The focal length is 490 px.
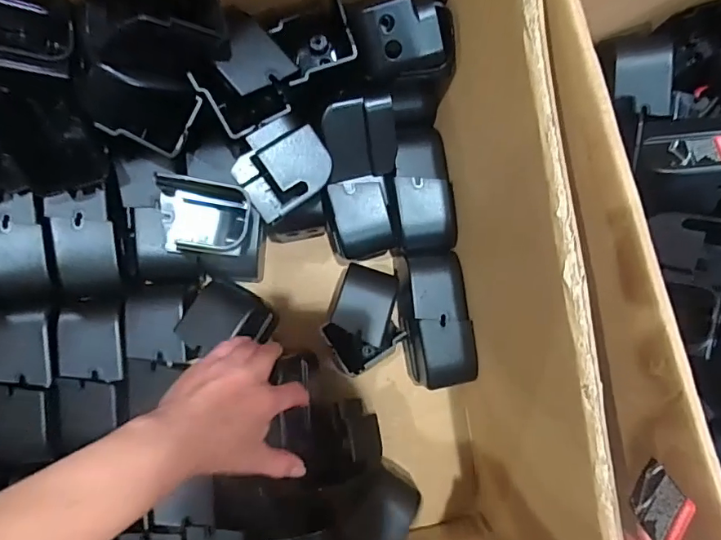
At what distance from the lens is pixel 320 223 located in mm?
485

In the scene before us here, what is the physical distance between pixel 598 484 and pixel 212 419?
247mm

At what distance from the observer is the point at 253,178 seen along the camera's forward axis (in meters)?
0.457

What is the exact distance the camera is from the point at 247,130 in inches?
16.20

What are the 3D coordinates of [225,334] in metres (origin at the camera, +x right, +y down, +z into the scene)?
(-0.117, 0.056, 0.441)

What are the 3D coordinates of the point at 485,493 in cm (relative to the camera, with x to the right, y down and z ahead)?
(13.1, 23.3, 50.7)

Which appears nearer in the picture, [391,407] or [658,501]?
[658,501]

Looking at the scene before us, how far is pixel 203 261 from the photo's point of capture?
46.7 cm

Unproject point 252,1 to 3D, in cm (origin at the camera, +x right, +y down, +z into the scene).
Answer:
(-8.7, -22.1, 41.1)

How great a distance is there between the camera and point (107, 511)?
0.276m

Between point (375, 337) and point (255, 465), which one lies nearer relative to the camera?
point (255, 465)

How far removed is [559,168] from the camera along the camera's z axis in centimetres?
27.9

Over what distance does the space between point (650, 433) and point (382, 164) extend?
309mm

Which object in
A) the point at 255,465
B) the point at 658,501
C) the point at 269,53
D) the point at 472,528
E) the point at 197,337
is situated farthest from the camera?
the point at 472,528

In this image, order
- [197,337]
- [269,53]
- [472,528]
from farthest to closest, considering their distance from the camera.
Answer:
[472,528]
[197,337]
[269,53]

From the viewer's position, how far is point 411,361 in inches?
20.65

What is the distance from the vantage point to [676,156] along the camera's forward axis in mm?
425

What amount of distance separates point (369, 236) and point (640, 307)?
0.250 meters

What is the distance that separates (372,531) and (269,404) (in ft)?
0.615

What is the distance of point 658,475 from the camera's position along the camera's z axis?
0.274 m

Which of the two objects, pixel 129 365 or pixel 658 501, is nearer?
pixel 658 501

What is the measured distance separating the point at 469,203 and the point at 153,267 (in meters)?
0.294

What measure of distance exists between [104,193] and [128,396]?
7.17 inches
